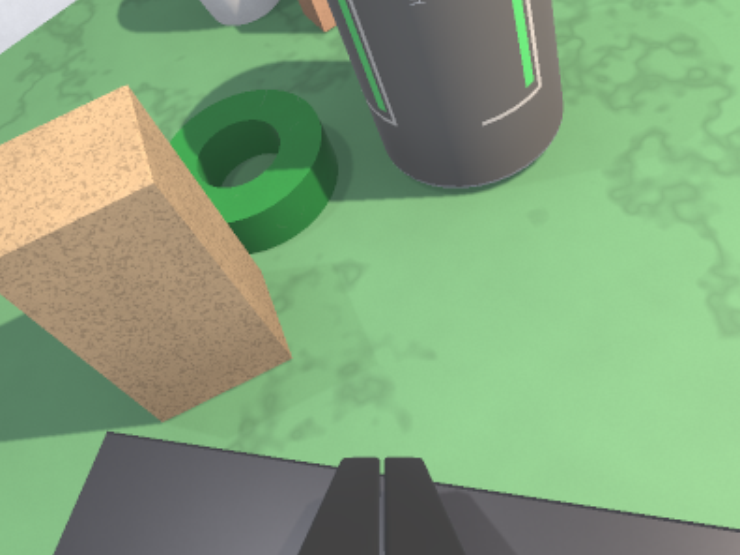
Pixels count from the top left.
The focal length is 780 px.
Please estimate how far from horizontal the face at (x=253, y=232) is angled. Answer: ~90°
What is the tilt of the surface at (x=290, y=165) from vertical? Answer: ~90°
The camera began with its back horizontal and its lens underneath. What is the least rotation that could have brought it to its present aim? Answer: ~37°
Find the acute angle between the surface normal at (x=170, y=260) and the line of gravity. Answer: ~90°
